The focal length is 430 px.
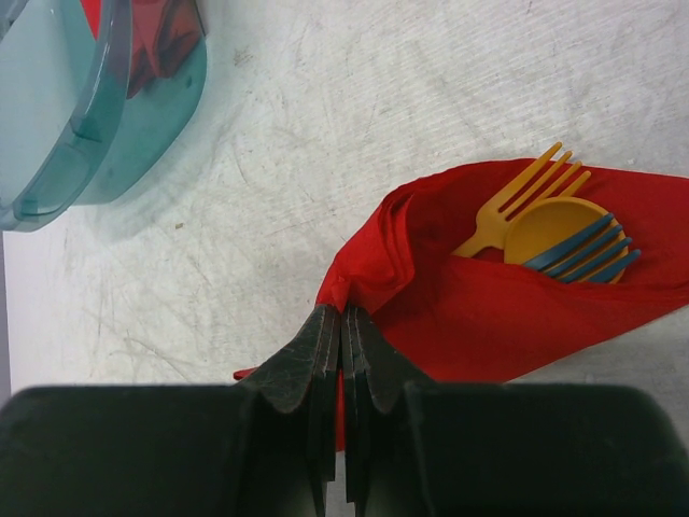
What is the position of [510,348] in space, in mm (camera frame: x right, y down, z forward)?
(69, 37, 173)

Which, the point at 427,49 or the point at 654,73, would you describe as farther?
the point at 427,49

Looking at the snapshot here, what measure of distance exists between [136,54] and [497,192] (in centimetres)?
29.3

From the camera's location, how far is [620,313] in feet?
0.503

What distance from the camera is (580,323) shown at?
16.0cm

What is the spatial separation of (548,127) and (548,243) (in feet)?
0.163

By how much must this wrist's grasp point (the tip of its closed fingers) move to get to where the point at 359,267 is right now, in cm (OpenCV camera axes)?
(0.9, -1.5, 0.3)

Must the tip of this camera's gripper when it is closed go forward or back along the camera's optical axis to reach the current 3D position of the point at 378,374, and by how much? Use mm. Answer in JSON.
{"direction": "back", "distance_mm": 65}

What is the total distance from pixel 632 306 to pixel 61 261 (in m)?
0.506

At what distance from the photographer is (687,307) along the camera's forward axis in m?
0.146

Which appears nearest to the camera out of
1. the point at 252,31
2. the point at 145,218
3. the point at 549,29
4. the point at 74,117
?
the point at 549,29

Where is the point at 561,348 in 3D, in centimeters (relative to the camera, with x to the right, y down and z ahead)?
(8.6, 3.6, 16.5)

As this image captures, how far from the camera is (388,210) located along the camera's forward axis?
0.161m

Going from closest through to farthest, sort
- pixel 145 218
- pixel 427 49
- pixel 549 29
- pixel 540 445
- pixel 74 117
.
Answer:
pixel 540 445 < pixel 549 29 < pixel 427 49 < pixel 74 117 < pixel 145 218

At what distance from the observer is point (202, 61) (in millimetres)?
306

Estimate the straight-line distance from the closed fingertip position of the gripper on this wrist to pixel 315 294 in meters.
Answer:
0.095

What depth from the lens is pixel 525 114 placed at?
0.585 feet

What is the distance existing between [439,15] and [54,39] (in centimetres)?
46.0

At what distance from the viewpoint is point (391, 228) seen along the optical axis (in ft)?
0.508

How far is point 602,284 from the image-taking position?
15.5 centimetres

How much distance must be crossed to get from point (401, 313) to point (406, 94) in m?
0.110

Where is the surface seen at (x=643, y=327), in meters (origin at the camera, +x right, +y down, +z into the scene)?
(0.110, 0.026, 0.153)

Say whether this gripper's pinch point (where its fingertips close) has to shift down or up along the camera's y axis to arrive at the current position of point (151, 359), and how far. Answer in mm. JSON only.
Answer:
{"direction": "down", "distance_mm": 65}

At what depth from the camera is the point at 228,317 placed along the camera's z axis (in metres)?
0.288

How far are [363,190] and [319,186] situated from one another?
3.1 cm

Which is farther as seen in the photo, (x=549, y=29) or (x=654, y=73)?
(x=549, y=29)

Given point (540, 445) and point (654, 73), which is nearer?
point (540, 445)
